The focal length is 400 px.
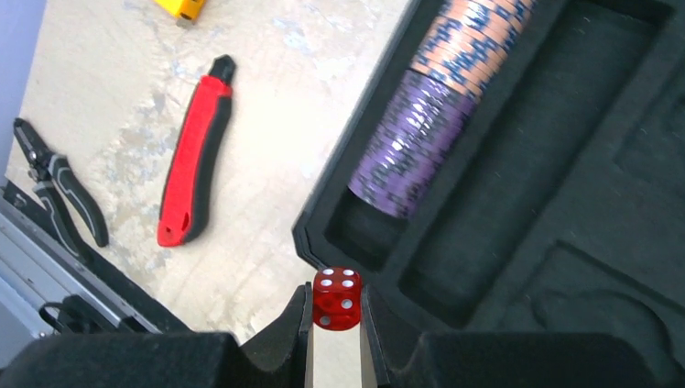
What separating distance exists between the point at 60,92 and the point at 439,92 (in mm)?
394

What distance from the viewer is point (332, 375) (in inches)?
11.65

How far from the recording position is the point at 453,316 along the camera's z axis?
21.6 centimetres

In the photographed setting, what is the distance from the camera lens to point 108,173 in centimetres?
37.7

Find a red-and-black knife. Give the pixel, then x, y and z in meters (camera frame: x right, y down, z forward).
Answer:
[192, 164], at (-0.117, -0.023, 0.311)

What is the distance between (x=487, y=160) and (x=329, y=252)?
10.2 cm

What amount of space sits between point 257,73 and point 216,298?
7.36 inches

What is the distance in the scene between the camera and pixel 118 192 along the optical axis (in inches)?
14.67

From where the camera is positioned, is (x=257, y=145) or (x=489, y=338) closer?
(x=489, y=338)

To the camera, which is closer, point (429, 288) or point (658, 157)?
point (658, 157)

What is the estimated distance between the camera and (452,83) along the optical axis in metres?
0.185

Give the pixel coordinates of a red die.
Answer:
[337,298]

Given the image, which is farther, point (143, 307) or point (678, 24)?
point (143, 307)

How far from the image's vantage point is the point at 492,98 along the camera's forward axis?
0.192 m

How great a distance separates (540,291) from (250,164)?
0.219 metres

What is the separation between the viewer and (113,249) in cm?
38.1

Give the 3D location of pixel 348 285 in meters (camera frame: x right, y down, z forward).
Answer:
(0.002, 0.032, 0.138)

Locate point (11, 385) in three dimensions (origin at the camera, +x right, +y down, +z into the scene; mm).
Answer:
(-26, 15, 31)

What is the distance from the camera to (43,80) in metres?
0.406
